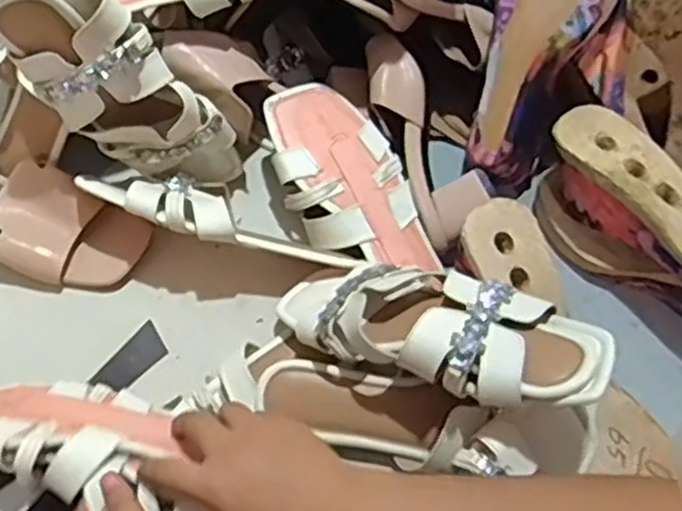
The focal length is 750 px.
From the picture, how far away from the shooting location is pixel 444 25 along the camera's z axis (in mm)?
645

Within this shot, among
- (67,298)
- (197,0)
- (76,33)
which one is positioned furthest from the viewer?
(67,298)

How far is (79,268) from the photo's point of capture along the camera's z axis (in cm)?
61.6

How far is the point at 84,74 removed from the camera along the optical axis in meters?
0.514

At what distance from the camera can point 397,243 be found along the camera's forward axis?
0.614 metres

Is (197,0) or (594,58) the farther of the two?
(594,58)

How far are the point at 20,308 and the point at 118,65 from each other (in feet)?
0.754

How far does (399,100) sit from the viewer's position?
2.069 ft

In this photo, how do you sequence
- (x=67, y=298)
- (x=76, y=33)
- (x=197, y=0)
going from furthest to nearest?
1. (x=67, y=298)
2. (x=197, y=0)
3. (x=76, y=33)

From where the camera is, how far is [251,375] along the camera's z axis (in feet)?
1.866

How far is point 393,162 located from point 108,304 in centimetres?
26.5

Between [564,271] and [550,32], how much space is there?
0.204m

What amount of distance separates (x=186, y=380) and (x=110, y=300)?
0.093 meters

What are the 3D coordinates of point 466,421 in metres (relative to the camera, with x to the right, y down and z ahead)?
(0.086, 0.116, 0.539)

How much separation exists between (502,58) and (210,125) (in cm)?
23.7

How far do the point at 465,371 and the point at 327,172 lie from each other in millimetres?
210

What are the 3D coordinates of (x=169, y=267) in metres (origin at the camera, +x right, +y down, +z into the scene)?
(-0.146, 0.010, 0.626)

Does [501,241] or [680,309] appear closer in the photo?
[501,241]

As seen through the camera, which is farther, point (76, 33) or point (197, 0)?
point (197, 0)

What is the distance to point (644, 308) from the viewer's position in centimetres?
65.1

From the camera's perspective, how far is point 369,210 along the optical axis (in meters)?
0.612

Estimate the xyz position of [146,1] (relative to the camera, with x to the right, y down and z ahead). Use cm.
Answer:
(-14.8, -19.4, 55.5)

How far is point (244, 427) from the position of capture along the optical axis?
18.11 inches
